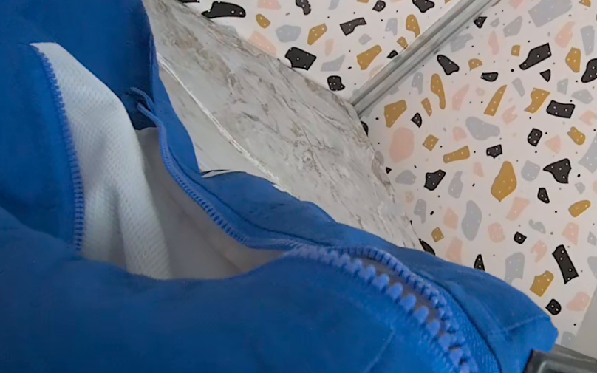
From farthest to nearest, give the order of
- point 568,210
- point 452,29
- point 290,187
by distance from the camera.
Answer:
point 452,29, point 568,210, point 290,187

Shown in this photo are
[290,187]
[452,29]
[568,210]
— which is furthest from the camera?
[452,29]

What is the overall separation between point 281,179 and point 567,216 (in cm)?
45.0

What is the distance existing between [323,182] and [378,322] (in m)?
0.55

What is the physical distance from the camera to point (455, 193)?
81.6cm

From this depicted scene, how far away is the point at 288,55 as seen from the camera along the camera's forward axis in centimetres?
81.0

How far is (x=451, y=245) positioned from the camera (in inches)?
31.71

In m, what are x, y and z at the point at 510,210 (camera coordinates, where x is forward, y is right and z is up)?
(0.754, 0.344, -0.038)

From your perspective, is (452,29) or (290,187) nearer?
(290,187)

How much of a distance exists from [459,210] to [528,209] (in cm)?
12.0

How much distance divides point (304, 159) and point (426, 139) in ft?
1.03

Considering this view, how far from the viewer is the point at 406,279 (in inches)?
4.08

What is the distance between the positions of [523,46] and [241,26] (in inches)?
17.67

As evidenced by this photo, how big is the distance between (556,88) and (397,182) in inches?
12.59

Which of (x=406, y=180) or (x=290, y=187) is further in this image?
(x=406, y=180)

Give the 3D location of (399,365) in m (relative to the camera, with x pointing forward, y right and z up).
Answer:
(0.092, 0.019, -0.032)

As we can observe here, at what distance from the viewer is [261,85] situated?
0.67 m

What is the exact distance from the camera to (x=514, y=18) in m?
0.79

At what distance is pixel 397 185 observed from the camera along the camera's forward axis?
2.914 ft

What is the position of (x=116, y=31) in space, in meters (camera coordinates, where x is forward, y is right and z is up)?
(0.476, -0.140, 0.121)

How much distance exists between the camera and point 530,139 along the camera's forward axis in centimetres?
75.0

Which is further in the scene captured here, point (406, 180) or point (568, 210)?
point (406, 180)

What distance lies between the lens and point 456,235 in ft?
2.63
